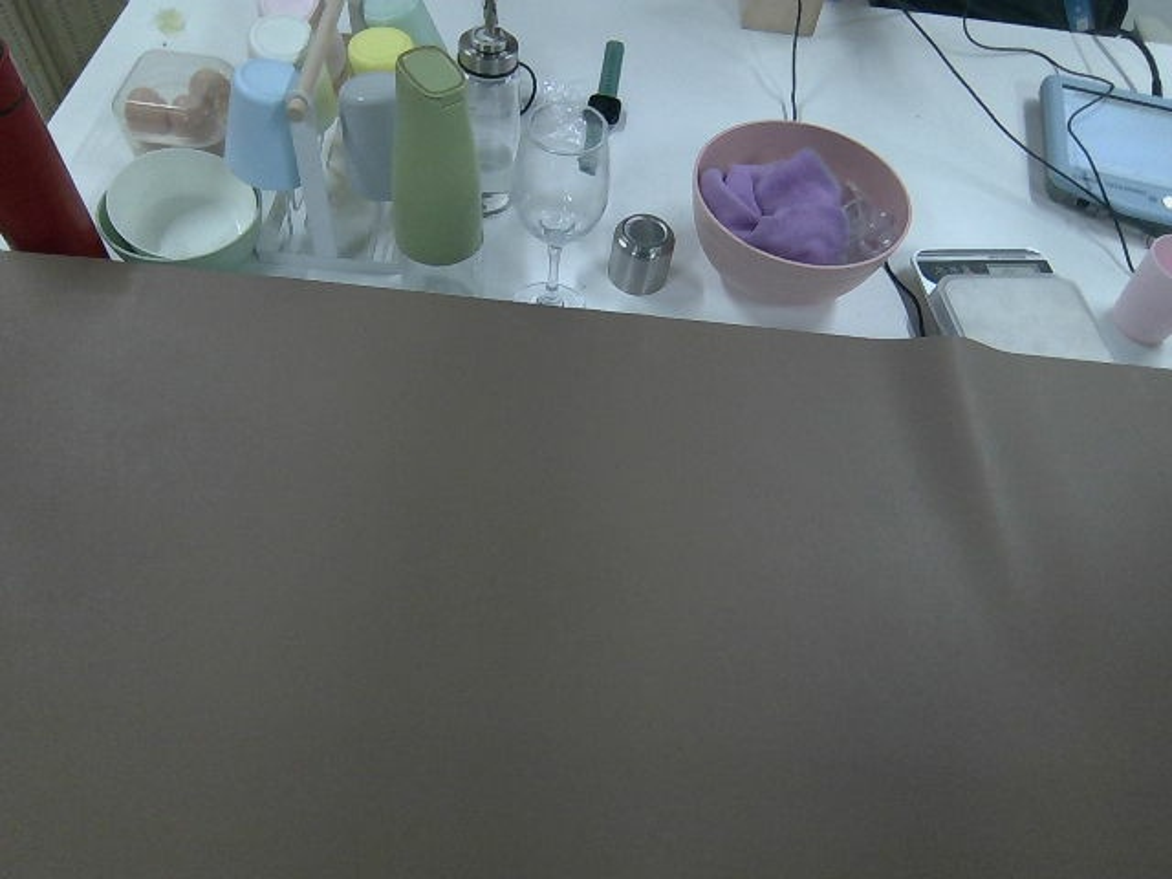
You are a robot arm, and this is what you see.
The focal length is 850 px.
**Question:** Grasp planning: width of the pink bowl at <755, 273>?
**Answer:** 19.7 centimeters

